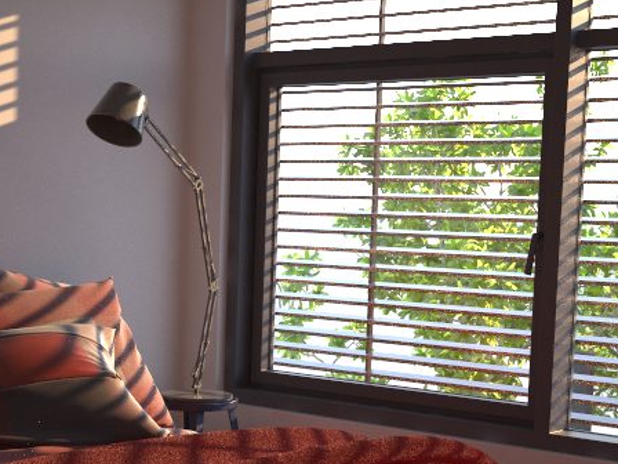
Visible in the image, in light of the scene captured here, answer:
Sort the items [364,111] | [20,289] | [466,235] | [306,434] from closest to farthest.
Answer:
[306,434] < [20,289] < [466,235] < [364,111]

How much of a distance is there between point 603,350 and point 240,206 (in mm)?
1674

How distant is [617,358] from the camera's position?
414 cm

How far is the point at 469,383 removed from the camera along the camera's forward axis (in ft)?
14.8

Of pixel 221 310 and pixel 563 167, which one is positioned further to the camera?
pixel 221 310

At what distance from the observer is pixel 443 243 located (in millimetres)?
4609

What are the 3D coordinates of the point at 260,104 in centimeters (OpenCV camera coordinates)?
(-20, -52, 514)

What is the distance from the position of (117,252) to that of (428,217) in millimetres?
1246

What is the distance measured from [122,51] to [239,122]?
21.4 inches

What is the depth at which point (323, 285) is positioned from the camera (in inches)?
195

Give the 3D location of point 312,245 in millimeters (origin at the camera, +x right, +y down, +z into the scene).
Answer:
(16, 55, 5008)

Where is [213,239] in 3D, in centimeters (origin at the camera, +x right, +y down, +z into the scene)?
(-40, 3, 511)

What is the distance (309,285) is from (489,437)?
1.08 m

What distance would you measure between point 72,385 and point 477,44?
78.4 inches

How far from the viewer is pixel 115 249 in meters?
4.90

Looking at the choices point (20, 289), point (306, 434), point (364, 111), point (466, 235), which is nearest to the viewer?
point (306, 434)

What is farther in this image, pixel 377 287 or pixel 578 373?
pixel 377 287

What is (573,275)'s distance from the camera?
4252 mm

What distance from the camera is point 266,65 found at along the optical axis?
201 inches

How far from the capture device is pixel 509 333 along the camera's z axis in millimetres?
4416

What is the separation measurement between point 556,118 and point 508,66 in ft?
1.05

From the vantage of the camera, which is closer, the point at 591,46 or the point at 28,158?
the point at 591,46

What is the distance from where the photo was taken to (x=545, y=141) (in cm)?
430
